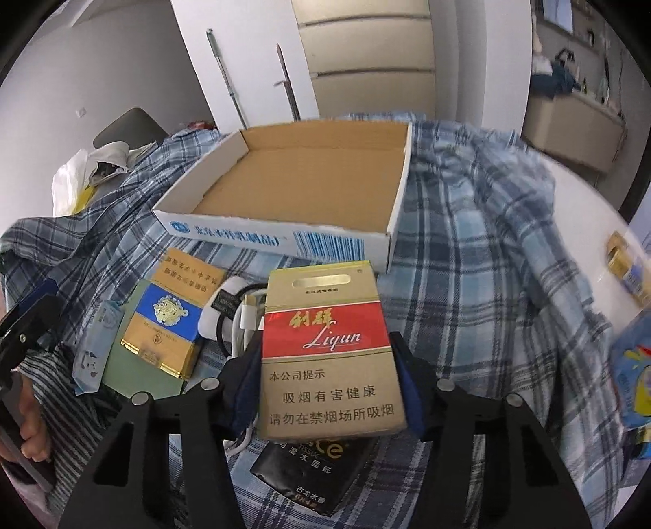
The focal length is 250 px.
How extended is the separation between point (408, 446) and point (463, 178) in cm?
23.6

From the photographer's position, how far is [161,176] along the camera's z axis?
332mm

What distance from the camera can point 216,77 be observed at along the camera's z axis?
1200mm

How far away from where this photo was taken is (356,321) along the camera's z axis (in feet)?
0.35

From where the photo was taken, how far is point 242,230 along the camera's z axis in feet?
0.60

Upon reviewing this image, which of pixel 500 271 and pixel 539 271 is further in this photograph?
pixel 500 271

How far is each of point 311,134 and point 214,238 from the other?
0.18 meters

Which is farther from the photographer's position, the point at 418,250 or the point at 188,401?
the point at 418,250

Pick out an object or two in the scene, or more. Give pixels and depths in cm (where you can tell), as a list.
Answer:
- colourful snack bag [635,383]
- red-and-gold cigarette pack [330,342]: 10.0 cm
- blue plaid shirt [480,277]: 15.5 cm
- small gold box [629,265]
- black tissue pack [313,468]: 9.0 cm

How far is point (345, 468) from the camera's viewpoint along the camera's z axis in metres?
0.09

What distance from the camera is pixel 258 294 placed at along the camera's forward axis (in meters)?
0.15

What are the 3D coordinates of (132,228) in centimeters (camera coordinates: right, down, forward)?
(-26.0, -5.8, 26.2)

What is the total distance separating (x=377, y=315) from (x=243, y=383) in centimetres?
6.3

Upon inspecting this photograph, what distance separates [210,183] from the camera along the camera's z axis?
11.27 inches

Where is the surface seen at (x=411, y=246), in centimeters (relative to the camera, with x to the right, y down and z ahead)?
(6.7, -1.9, 18.5)

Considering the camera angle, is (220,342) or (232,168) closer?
(220,342)

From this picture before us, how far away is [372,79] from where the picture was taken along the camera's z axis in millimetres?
782

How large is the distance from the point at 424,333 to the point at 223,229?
0.558 ft
